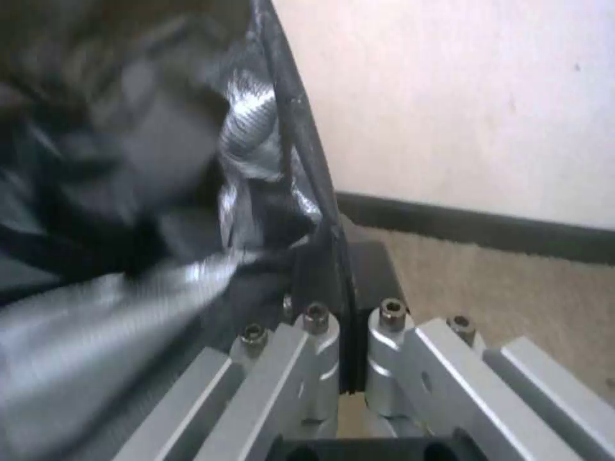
pixel 592,355 depth from viewpoint ... 40.8 centimeters
pixel 346,149 camera distance ... 48.4 centimeters
pixel 571,353 observed depth ... 41.2 centimeters
